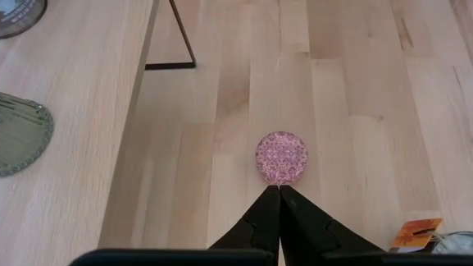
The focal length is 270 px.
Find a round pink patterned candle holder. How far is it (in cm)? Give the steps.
Pixel: (281, 153)
Edge pixels: (256, 158), (306, 158)
Size in pixels = 306 − 256 = 50 px
True size ≈ 6.0 cm
Depth = focal length × true size / size in pixels = 270 × 6.0 / 50 = 32.4 cm
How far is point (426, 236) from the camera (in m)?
0.236
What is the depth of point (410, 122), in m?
0.362
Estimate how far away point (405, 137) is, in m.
0.354
